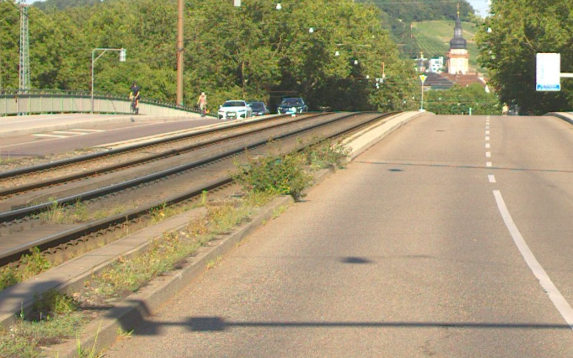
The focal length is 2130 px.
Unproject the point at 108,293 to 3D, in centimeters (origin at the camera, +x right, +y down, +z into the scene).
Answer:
(-136, 87, 1648)

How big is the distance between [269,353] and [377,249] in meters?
9.75

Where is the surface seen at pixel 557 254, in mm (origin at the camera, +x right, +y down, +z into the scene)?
(2908, 807, 22824)

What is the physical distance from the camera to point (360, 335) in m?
14.9

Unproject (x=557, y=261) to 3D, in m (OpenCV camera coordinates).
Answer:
(2.80, 0.85, 22.04)

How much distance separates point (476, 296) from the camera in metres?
18.0

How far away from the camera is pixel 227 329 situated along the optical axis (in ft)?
50.5

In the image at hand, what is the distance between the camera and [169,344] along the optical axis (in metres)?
14.3

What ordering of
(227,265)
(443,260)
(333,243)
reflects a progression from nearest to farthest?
(227,265), (443,260), (333,243)

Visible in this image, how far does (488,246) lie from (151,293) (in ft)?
28.2

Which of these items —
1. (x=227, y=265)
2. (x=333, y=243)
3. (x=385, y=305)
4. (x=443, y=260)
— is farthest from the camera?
(x=333, y=243)

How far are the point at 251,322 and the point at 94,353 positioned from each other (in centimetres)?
333

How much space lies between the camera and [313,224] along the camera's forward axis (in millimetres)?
28293

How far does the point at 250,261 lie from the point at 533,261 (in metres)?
2.89

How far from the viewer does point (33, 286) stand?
53.0ft

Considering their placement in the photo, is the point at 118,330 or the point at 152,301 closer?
the point at 118,330

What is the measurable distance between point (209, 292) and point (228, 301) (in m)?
0.62

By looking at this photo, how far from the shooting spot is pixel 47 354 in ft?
39.5

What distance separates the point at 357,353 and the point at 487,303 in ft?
12.3

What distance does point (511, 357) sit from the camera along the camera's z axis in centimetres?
1347

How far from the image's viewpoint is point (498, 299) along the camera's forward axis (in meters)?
17.7

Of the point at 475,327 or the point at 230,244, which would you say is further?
the point at 230,244

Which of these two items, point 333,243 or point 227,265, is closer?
point 227,265
